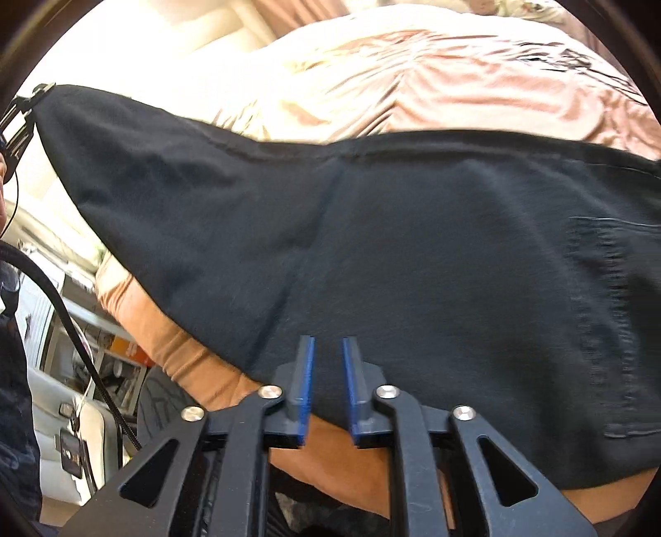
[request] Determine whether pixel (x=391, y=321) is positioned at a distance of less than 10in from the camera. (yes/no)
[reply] Yes
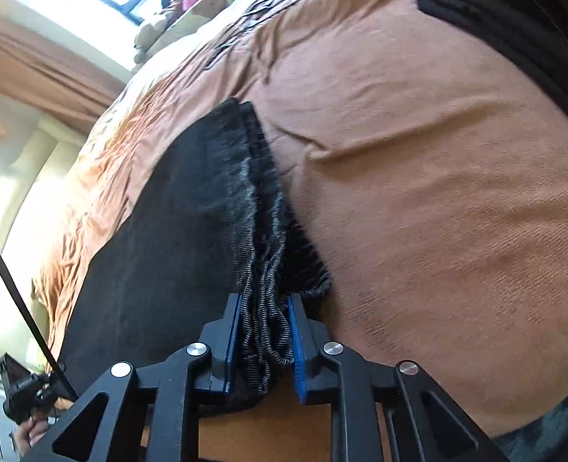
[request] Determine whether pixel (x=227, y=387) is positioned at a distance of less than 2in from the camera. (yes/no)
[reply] No
